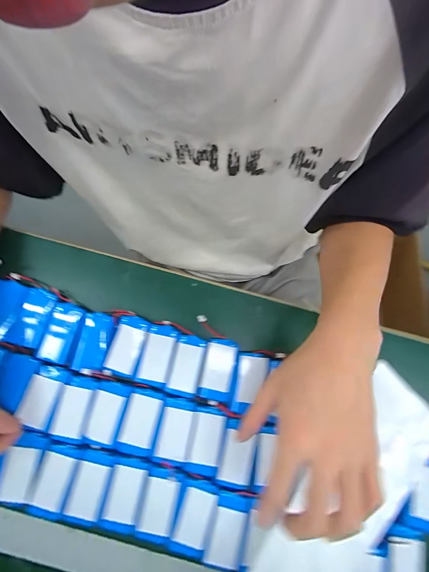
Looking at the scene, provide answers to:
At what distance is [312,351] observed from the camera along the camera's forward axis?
23.2 centimetres

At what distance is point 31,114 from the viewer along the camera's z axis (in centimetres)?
24.8

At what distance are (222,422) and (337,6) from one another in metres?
0.34

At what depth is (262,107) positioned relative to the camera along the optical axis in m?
0.19

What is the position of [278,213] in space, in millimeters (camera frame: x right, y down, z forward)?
(73, -83, 299)

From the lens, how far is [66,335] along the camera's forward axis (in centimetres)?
31.0

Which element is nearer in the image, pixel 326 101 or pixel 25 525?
pixel 326 101

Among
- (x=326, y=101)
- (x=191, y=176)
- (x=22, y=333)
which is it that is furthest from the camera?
(x=22, y=333)

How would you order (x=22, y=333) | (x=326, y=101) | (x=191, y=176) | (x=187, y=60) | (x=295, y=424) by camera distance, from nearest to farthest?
1. (x=187, y=60)
2. (x=326, y=101)
3. (x=295, y=424)
4. (x=191, y=176)
5. (x=22, y=333)

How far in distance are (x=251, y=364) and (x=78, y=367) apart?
0.20 metres

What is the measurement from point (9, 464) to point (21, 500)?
1.49 inches

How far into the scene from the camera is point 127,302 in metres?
0.34

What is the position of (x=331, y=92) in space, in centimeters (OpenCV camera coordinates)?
(8.1, -13.4, 18.0)

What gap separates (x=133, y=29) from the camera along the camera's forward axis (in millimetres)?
157

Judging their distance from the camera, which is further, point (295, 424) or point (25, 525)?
point (25, 525)

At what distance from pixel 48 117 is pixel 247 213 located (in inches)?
8.73

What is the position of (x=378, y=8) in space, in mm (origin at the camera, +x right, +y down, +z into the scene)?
(92, -155, 145)

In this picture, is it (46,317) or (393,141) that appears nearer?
(393,141)

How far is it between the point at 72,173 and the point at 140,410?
0.29 metres

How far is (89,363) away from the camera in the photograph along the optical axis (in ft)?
0.98

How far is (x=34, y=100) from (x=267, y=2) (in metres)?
0.21

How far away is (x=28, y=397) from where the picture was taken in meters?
0.29

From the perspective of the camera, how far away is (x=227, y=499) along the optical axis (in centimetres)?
27.4
